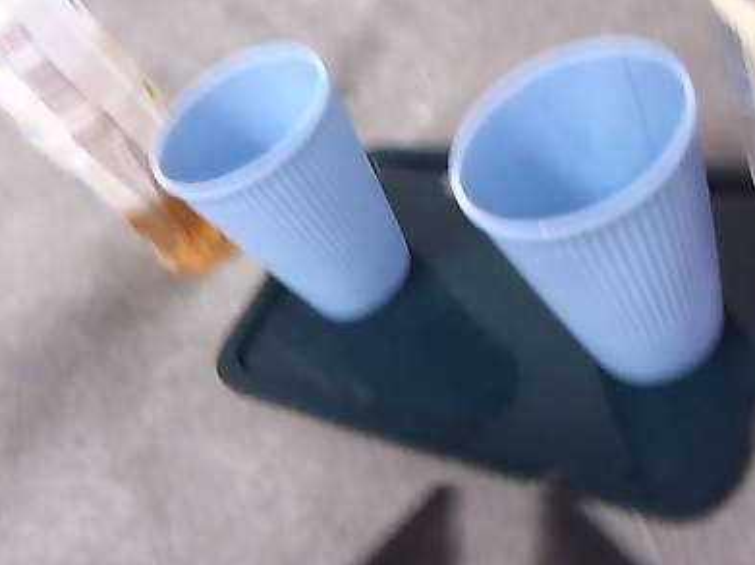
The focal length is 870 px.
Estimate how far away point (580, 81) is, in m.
0.30
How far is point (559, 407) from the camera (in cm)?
33.7
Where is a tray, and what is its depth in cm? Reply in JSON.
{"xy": [466, 373], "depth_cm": 36.4}
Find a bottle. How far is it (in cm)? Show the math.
Location: (6, 20)
Endpoints: (12, 118), (108, 36)
Apparent span = √((108 - 12)² + (118 - 36)²) = 126 px
True span ≈ 5.4 cm
Depth = focal length × true span / apparent span = 870 × 5.4 / 126 = 37.3 cm
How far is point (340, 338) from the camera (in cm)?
40.2
